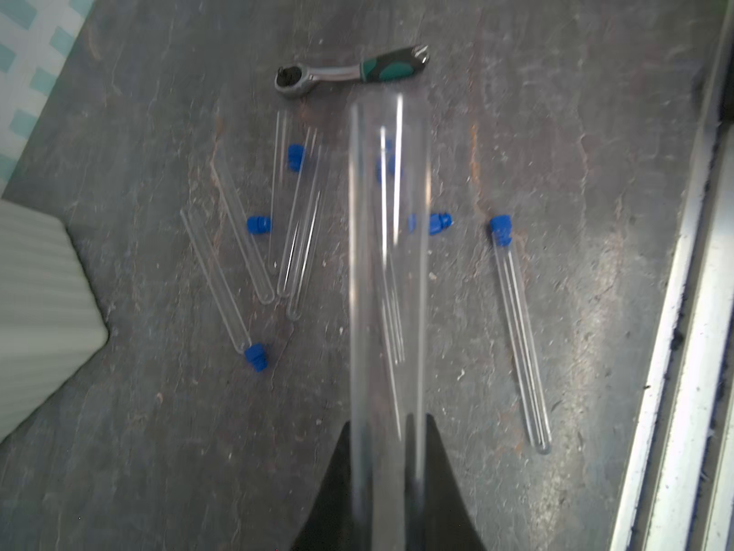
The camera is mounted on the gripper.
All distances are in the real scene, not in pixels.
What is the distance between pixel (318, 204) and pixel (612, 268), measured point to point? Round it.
24 cm

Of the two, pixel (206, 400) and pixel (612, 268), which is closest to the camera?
pixel (612, 268)

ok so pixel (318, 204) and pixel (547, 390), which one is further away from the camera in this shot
pixel (318, 204)

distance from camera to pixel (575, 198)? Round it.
23 cm

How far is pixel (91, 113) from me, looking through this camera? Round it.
39 cm

